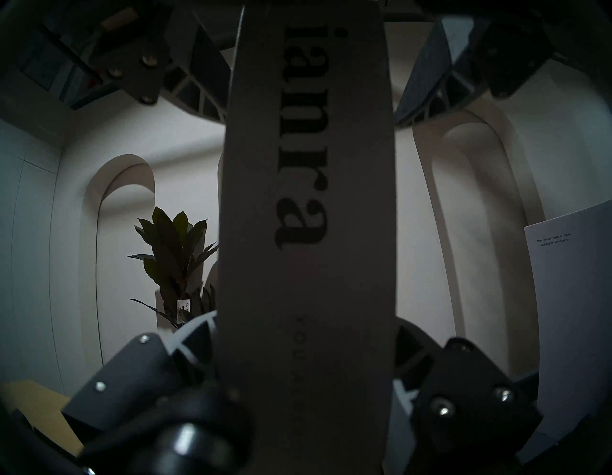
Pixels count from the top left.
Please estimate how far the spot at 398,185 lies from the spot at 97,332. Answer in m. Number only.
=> 2.6
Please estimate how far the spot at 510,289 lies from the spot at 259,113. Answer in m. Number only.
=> 1.9
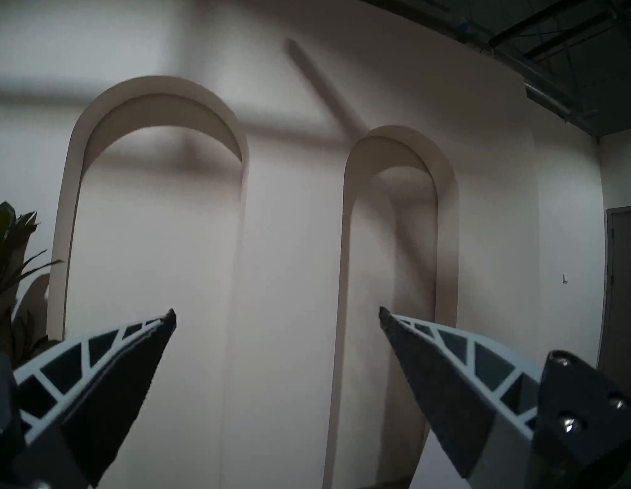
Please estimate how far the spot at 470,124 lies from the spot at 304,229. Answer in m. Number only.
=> 1.4
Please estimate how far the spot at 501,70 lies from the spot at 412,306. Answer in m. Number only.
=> 2.0
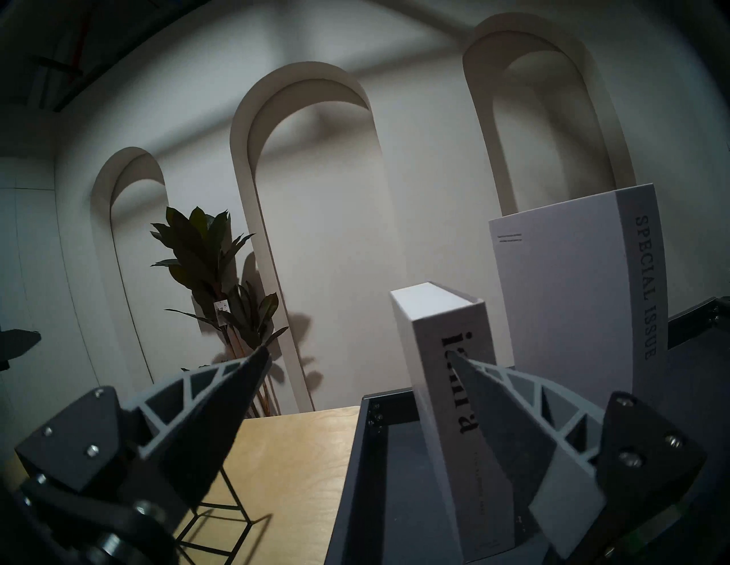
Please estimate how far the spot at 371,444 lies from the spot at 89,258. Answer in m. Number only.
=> 2.5
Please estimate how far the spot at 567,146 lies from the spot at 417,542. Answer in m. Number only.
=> 1.9
